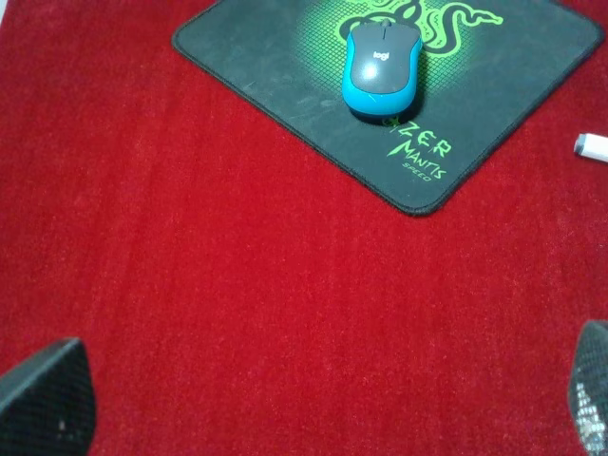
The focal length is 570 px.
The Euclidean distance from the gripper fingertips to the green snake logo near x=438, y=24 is 0.428 m.
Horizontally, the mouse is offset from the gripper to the right.
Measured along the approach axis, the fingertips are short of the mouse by 0.339 m.
